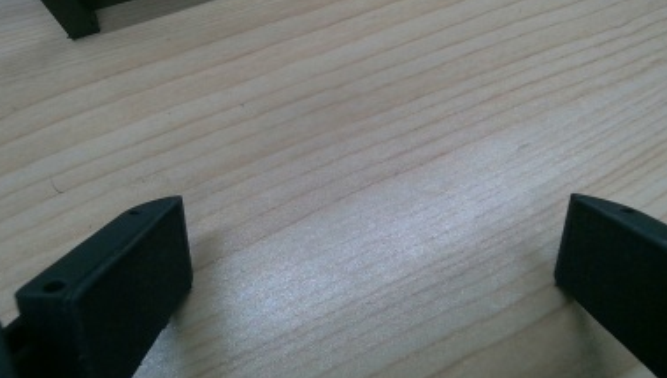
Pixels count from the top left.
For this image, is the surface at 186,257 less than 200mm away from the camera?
Yes

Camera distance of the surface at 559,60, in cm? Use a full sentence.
The surface at 559,60 is at a depth of 12.9cm.

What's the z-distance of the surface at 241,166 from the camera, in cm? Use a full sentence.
The camera is separated from the surface at 241,166 by 11.2cm.

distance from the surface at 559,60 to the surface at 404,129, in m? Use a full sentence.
The direct distance between the surface at 559,60 and the surface at 404,129 works out to 0.062m.

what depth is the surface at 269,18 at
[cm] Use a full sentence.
The distance between the lens and the surface at 269,18 is 13.9cm.

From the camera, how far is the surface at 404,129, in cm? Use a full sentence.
The camera is separated from the surface at 404,129 by 11.8cm.

